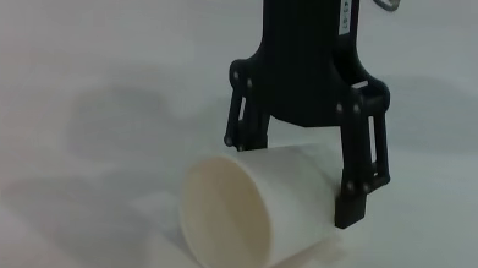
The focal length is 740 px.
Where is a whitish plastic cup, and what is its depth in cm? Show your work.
Pixel: (253, 227)
Edge pixels: (179, 227), (335, 208)
Size in the image = sqrt((335 - 179)^2 + (227 - 208)^2) = 157 px
Real size: about 8.4 cm
Distance from the camera = focal length * real size / size in the image = 740 * 8.4 / 157 = 39.6 cm
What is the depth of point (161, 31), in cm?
65.7
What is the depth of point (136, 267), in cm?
39.4
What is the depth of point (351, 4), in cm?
35.5
